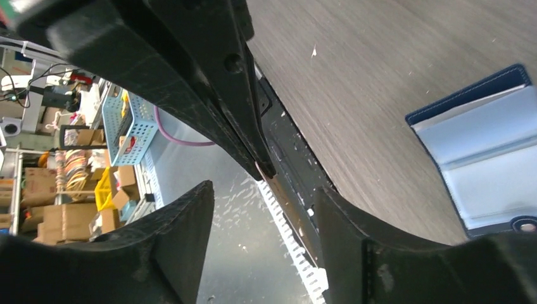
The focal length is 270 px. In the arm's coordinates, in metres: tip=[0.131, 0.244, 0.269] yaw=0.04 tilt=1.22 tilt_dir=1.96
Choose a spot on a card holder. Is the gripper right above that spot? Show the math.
Card holder: at (474, 129)
Going straight down, the gripper lands at: (412, 197)
Offset right in the picture ≈ 0.075 m
Offset up in the picture ≈ 0.062 m
Picture right, in the arm's axes = (cos(yaw), sin(yaw)) = (cos(0.04), sin(0.04)) = (0.999, 0.040)
Picture up, in the arm's axes = (-sin(yaw), cos(yaw)) = (-0.040, 0.999)
Move = offset right × picture right + offset up × picture up = 0.075 × (0.999, 0.040) + 0.062 × (-0.040, 0.999) = (0.072, 0.065) m
New position = tip + move = (0.131, 0.244) + (0.072, 0.065) = (0.203, 0.309) m
Length of the move = √(0.072² + 0.065²) = 0.097 m
Lined up (within 0.02 m)? 0.097 ≥ 0.02, so no
